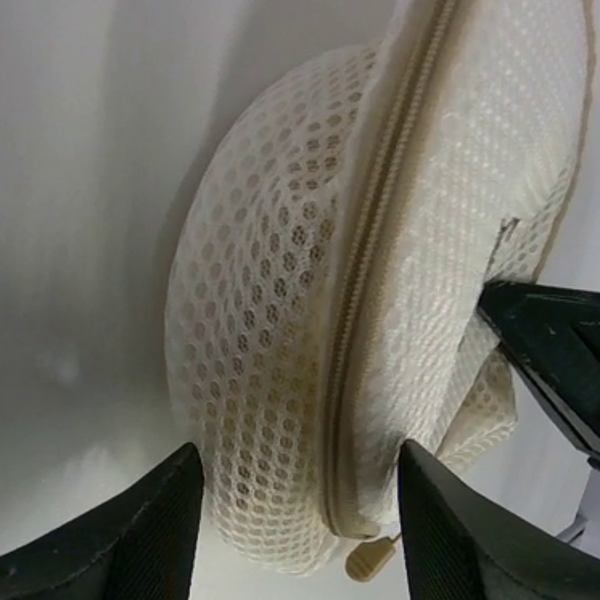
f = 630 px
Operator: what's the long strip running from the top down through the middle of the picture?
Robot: a beige zipper
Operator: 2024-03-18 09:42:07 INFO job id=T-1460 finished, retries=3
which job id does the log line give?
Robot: T-1460
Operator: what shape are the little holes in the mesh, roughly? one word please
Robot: round
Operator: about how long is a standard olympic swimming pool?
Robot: 50 metres
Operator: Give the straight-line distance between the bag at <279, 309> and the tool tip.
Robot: 4.4 centimetres.
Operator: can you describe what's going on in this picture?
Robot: a whitish mesh bag with a beige zipper is seen up close against a pale, smooth surface. two dark gripper fingers reach in from the bottom corners, and another dark, angular part touches the bag from the right.
